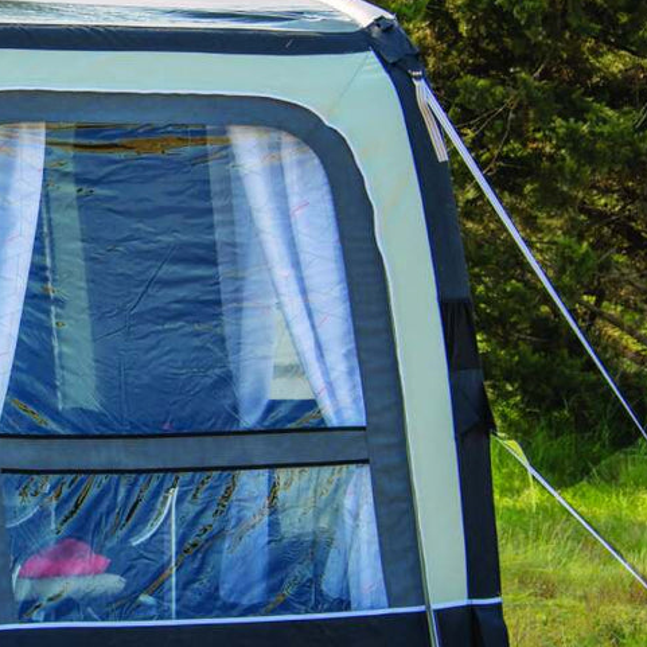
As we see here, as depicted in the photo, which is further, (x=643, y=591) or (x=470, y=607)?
(x=643, y=591)

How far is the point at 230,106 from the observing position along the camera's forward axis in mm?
7598

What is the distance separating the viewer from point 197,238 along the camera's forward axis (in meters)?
7.65

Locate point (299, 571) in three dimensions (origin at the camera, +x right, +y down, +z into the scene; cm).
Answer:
(-6, 56, 764)

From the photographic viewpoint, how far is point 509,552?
12.5 meters

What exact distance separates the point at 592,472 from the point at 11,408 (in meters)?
8.76

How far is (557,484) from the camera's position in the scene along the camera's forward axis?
626 inches

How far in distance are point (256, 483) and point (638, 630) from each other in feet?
9.86

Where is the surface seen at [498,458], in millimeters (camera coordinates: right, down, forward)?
(850, 654, 16305)

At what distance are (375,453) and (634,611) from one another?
10.8 ft

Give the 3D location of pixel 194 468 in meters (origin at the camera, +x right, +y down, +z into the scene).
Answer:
(-0.29, 0.32, 7.49)

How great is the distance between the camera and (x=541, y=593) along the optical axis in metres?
11.4

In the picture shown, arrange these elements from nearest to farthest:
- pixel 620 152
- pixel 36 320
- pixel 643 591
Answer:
pixel 36 320 → pixel 643 591 → pixel 620 152

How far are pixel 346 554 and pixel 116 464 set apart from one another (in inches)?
24.6

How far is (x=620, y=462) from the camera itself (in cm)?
1583

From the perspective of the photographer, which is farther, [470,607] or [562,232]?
[562,232]

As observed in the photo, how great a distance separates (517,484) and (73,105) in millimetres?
8366

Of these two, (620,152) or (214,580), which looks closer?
(214,580)

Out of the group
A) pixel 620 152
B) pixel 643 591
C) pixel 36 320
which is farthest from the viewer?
pixel 620 152

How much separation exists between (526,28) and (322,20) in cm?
859

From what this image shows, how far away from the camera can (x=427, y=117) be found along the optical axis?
778 cm

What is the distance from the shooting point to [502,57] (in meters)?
17.5

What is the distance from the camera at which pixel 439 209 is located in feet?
25.5
